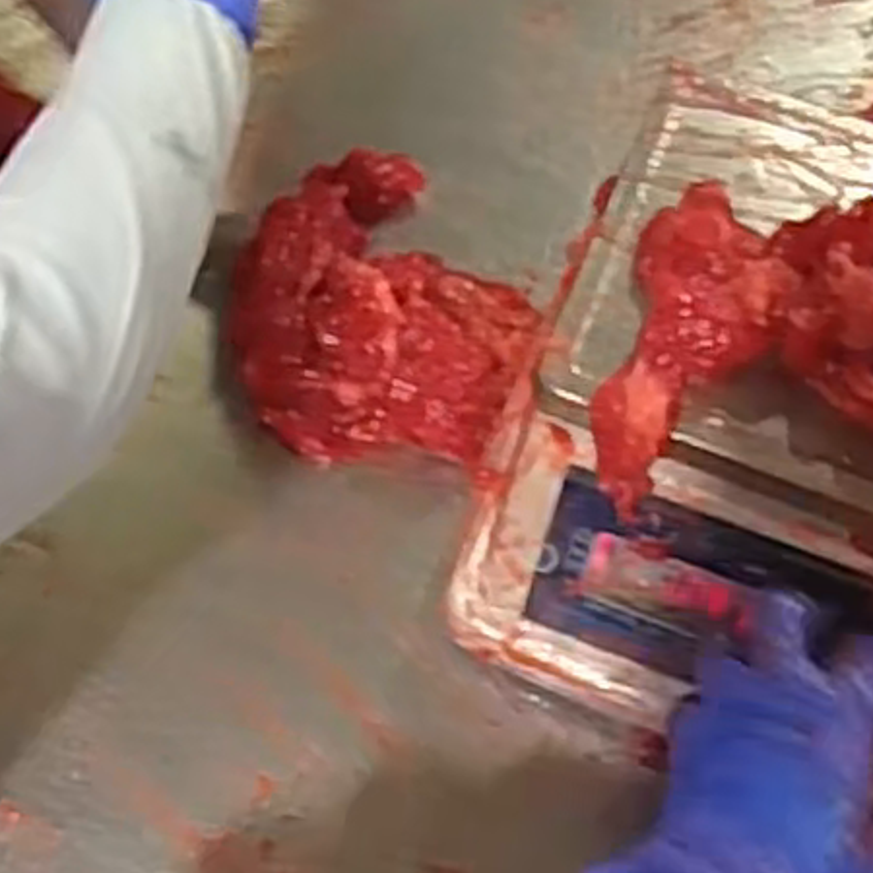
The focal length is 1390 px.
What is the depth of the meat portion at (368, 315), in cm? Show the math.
Edges: (224, 317), (542, 317)
True size ≈ 15.3 cm
Apparent size = 542 - 224 = 318 px
Depth = focal length · true size / apparent size = 1390 · 15.3 / 318 = 66.9 cm
